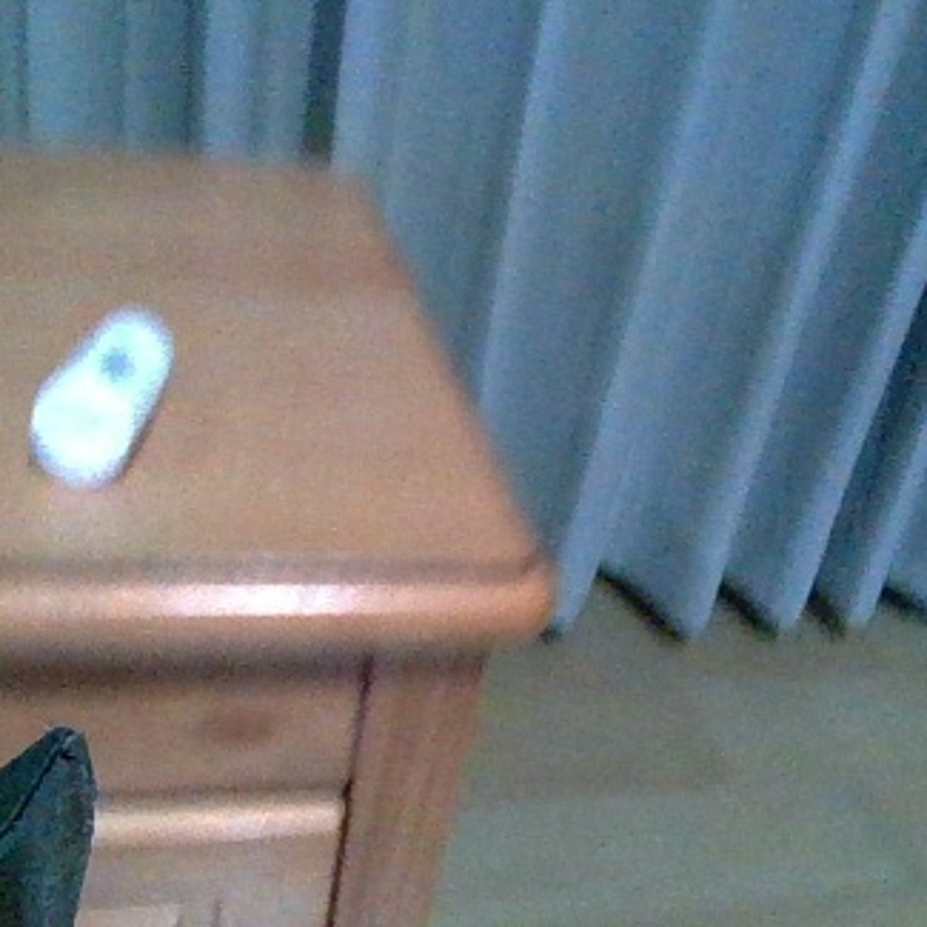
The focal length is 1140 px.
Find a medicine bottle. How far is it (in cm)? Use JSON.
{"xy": [98, 395], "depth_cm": 33.2}
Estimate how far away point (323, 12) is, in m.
0.777
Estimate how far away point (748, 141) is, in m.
0.913
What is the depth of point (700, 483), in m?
1.069
